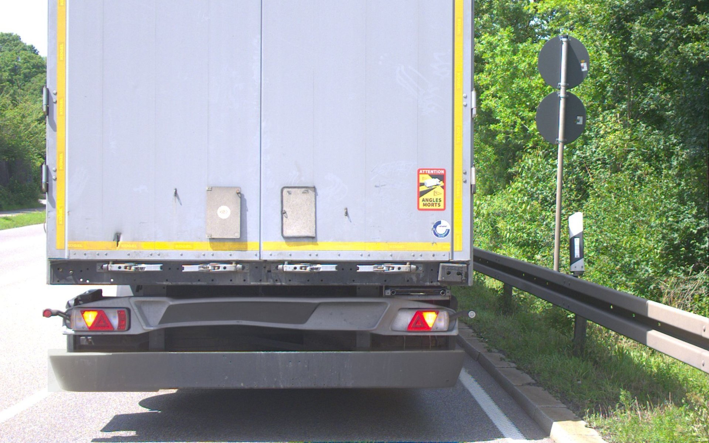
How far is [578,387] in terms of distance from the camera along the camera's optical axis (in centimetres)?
950

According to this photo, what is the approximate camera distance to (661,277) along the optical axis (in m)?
15.3

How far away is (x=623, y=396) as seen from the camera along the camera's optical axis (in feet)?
29.4

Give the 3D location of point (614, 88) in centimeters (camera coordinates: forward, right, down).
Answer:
(2183, 452, -221)

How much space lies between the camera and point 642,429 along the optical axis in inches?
292

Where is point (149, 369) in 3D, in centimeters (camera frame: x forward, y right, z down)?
(759, -122, 91)

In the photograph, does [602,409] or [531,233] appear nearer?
[602,409]

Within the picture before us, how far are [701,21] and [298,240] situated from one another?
799 cm

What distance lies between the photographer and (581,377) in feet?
32.1

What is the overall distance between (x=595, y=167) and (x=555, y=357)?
35.5 feet

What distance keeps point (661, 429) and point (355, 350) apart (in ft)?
7.34

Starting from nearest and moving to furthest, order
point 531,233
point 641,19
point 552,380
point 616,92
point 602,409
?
1. point 602,409
2. point 552,380
3. point 641,19
4. point 616,92
5. point 531,233

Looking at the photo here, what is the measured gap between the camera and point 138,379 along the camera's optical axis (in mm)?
7568

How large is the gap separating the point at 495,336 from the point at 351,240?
5.20 m

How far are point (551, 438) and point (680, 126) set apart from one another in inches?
432

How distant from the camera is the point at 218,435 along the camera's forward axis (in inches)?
316

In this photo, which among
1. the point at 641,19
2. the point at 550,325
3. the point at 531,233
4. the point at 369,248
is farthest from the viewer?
the point at 531,233

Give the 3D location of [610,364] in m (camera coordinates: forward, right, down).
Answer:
(10.70, 2.19, 1.24)

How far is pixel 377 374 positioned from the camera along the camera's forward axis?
7.64 meters

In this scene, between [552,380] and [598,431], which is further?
[552,380]

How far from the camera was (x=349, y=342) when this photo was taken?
8461 mm

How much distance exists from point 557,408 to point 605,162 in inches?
509

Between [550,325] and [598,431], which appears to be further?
[550,325]
